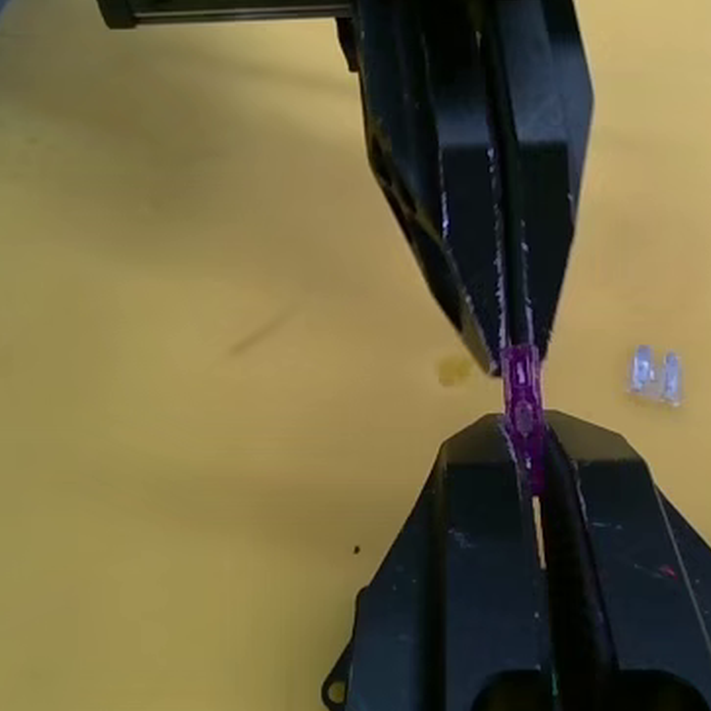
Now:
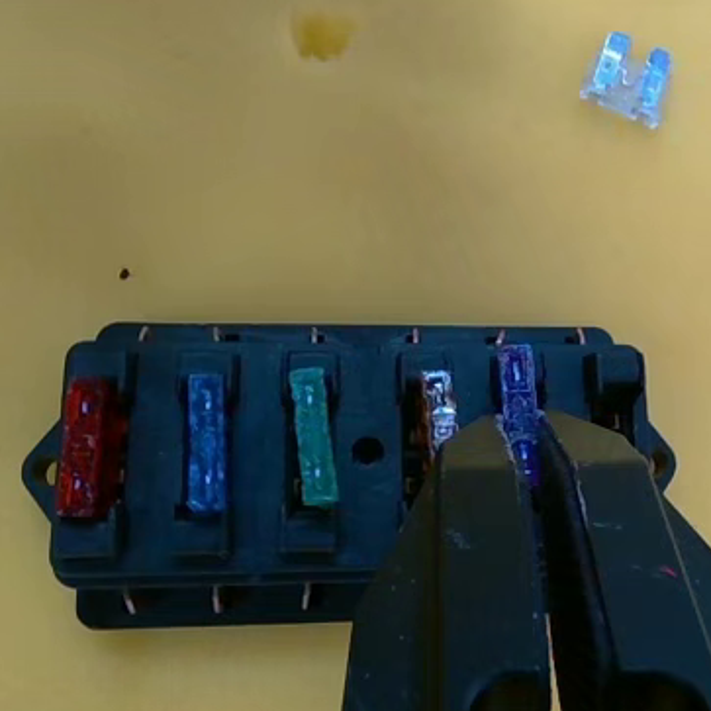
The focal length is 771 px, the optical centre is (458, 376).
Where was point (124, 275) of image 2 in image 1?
[356, 550]
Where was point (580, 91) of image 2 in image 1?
[626, 388]
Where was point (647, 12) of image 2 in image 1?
[658, 329]
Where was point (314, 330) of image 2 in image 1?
hidden
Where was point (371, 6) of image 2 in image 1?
hidden
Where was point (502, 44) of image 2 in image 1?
[570, 362]
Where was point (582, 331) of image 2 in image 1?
hidden
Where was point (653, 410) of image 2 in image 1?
out of view
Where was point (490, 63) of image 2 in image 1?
[565, 376]
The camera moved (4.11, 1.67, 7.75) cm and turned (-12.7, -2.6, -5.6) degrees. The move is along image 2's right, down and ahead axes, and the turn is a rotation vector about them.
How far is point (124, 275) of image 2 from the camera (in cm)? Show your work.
In image 1: (356, 550)
Lens distortion: small
Without the rotation = (356, 550) rotated by (12.7, 2.6, 5.6) degrees = (386, 367)
Disparity in x = 386 - 124 = 262 px
Pixels from centre = 386 - 458 = -72 px
Depth = (focal length * move right - pixels from centre * move ahead) / disparity = (771 * 4.11 - (-72) * 7.75) / 262 = (3168.81 - (-558)) / 262 = 3726.81 / 262 = 14.2 cm
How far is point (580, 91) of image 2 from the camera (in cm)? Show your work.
In image 1: (626, 388)
Lens distortion: small
Without the rotation = (626, 388) rotated by (12.7, 2.6, 5.6) degrees = (673, 233)
Disparity in y = 233 - 91 = 142 px
Pixels from centre = 233 - 376 = -143 px
Depth = (focal length * move down - pixels from centre * move ahead) / disparity = (771 * 1.67 - (-143) * 7.75) / 142 = (1287.57 - (-1108.25)) / 142 = 2395.82 / 142 = 16.9 cm
